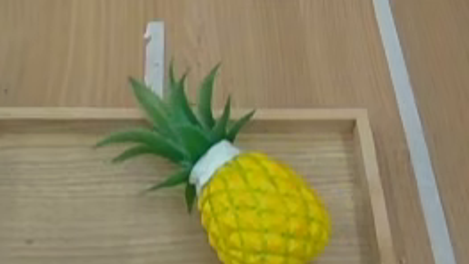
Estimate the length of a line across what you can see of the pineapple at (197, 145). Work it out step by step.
Physical size ≈ 13.0 cm
Edges: (131, 80), (311, 259)
Size in pixels = √((311 − 131)² + (259 − 80)²) = 254 px
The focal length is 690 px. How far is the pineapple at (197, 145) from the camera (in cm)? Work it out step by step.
Distance = focal length × physical size ÷ size in pixels = 690 × 13.0 ÷ 254 = 35.3 cm
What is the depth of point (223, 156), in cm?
34.7
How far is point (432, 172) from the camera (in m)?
0.421
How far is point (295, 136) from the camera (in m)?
0.420
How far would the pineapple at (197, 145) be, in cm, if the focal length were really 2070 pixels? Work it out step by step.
Distance = focal length × physical size ÷ size in pixels = 2070 × 13.0 ÷ 254 = 105.9 cm
